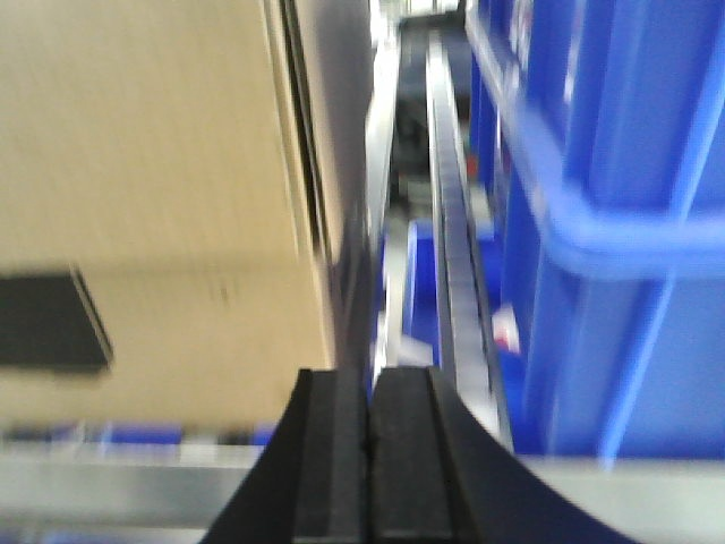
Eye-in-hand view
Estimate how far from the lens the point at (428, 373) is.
The depth is 4.0 in.

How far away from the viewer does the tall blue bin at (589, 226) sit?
The depth is 8.6 in.

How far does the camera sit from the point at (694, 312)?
Around 9.6 in.

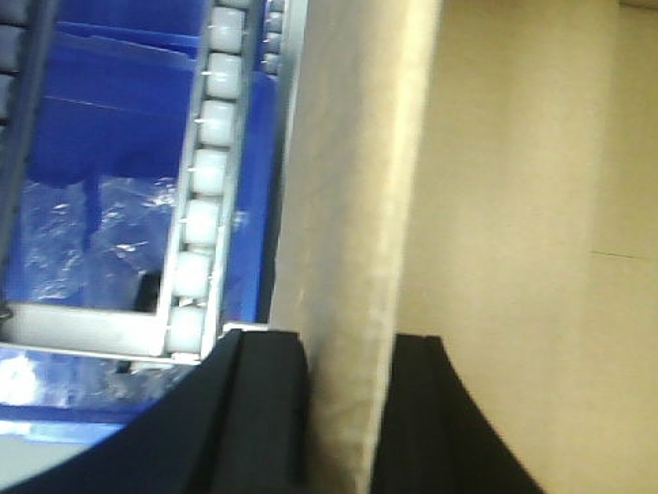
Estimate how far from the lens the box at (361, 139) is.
The depth is 3.8 in.

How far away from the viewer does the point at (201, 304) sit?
The depth is 17.3 in.

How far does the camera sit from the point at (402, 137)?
Around 3.6 in.

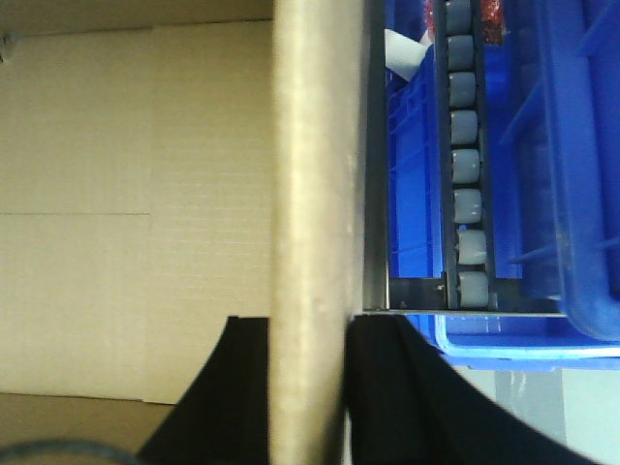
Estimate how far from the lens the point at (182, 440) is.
The depth is 2.8 in.

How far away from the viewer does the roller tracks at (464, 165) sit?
The depth is 16.7 in.

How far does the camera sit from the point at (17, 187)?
Around 13.5 in.

